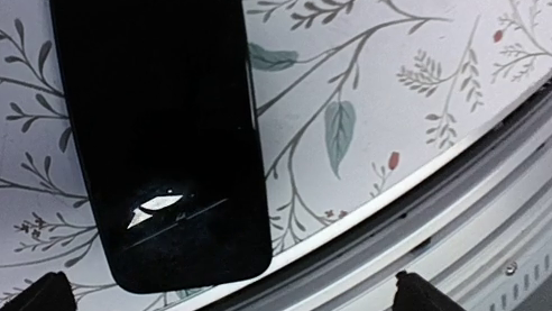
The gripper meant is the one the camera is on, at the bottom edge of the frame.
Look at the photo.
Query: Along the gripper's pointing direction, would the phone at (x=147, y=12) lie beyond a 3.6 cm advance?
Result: Yes
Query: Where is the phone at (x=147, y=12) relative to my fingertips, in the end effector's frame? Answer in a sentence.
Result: Move 3.1 cm to the left, 6.0 cm up and 7.4 cm forward.
